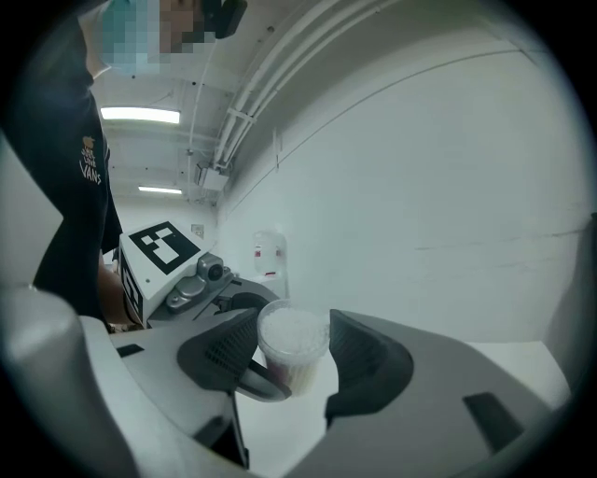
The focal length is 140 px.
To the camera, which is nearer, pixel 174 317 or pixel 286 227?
pixel 174 317

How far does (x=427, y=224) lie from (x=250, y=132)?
3257 mm

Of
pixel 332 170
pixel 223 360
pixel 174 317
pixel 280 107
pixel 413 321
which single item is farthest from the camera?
pixel 280 107

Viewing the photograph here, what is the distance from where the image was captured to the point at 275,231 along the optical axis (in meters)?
1.553

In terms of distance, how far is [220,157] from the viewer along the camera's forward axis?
2.068m

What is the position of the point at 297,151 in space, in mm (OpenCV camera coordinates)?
(7, -882, 1293)

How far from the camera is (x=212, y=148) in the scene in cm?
242.0

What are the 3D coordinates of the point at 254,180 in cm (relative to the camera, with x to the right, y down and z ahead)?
(-66.7, -92.5, 209.2)

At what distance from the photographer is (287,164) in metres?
1.413

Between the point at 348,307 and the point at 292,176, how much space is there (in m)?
1.243

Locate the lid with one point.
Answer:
(293, 333)

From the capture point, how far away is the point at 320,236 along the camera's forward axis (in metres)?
1.053

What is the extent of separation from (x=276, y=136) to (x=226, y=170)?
5.612 feet

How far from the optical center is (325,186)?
1.024 meters

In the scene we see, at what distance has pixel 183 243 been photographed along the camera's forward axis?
0.129m

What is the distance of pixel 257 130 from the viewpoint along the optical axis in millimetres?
2147

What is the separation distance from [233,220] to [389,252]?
2921 millimetres

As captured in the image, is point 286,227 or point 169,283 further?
point 286,227
